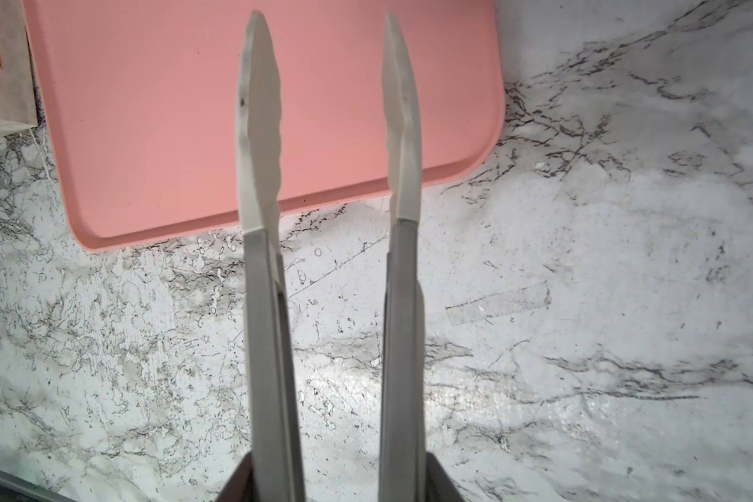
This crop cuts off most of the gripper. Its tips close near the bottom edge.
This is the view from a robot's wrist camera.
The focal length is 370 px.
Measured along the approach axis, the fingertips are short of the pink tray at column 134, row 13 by 28.6 cm.
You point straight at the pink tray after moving 16.0 cm to the left and 12.0 cm up.
